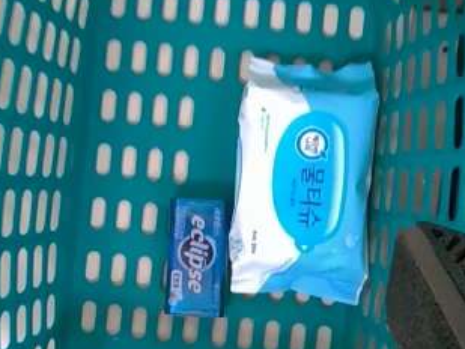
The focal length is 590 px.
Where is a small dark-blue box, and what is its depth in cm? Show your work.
Position in the image: (196, 265)
Edges: (194, 315), (201, 199)
Apparent size = √((201 − 194)² + (315 − 199)²) = 116 px
True size ≈ 7.5 cm
Depth = focal length × true size / apparent size = 590 × 7.5 / 116 = 38.1 cm
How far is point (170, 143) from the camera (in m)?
0.405
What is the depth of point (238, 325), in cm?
40.4
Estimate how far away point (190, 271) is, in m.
0.381
